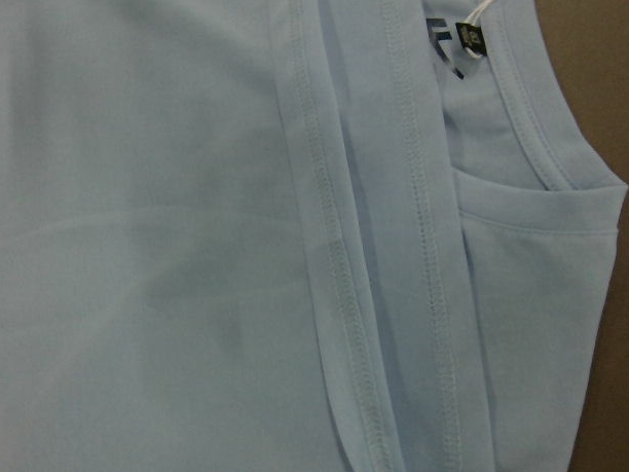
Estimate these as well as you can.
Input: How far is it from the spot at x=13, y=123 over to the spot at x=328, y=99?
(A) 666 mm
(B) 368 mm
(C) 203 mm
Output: (C)
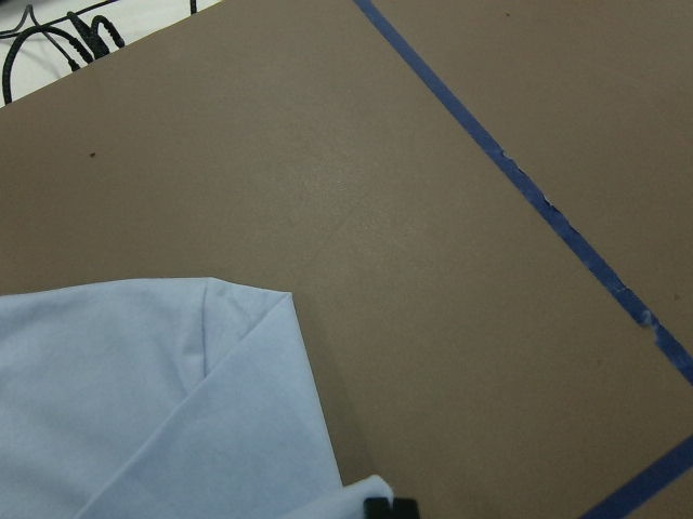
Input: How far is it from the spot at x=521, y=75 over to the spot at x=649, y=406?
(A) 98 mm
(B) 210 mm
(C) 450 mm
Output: (B)
